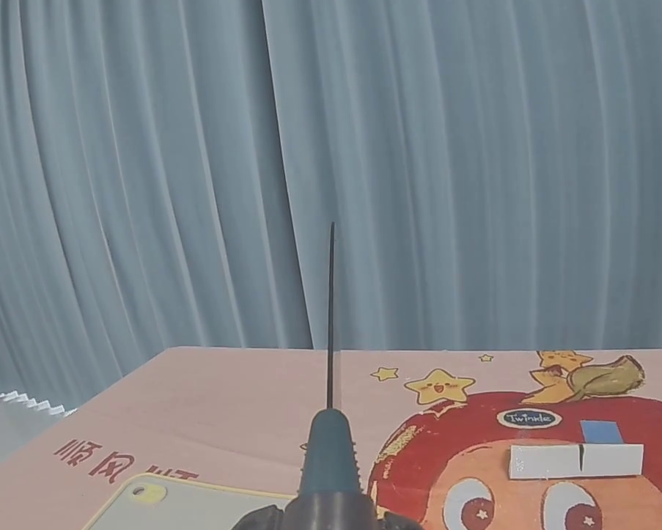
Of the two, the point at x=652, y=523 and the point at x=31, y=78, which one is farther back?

Checking the point at x=652, y=523 against the point at x=31, y=78, the farther from the camera turns out to be the point at x=31, y=78.

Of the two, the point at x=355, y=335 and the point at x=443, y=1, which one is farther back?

Checking the point at x=355, y=335 against the point at x=443, y=1, the farther from the camera turns out to be the point at x=355, y=335.

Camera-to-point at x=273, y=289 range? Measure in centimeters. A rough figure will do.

The depth of the point at x=273, y=289 is 114cm.

